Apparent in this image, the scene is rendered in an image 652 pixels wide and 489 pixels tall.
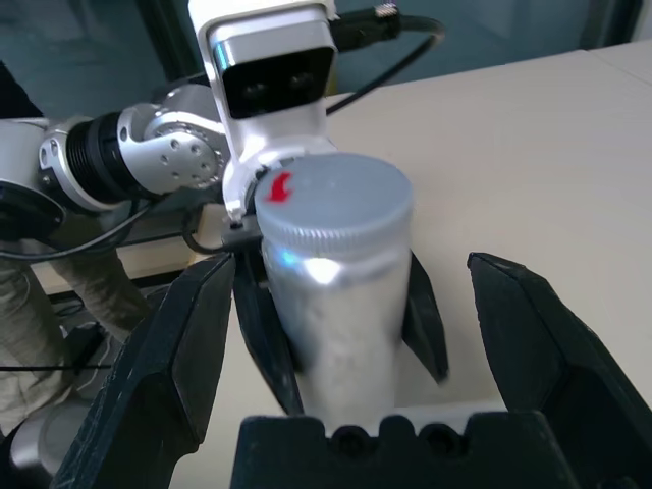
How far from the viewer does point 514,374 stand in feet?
0.310

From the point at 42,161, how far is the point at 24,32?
912mm

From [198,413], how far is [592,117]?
59.2 centimetres

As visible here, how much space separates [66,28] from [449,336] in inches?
42.03

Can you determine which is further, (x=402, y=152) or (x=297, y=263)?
(x=402, y=152)

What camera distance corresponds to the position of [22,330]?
65.6 cm

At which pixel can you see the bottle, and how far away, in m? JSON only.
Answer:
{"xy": [332, 264], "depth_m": 0.114}

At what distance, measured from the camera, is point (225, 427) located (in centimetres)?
26.0

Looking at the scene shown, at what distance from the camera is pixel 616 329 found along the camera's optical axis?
0.272 meters

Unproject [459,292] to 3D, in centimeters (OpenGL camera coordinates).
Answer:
(11.2, -3.8, -31.8)

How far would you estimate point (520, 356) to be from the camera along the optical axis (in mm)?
92

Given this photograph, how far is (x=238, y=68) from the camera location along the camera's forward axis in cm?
12.9

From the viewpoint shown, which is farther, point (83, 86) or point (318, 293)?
point (83, 86)

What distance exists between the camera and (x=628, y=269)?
310 millimetres

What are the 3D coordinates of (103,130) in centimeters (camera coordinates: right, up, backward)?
(-13.2, 7.0, -24.5)

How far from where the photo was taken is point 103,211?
0.928ft

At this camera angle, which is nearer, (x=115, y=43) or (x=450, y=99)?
(x=450, y=99)

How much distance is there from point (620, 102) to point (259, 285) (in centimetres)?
59.1
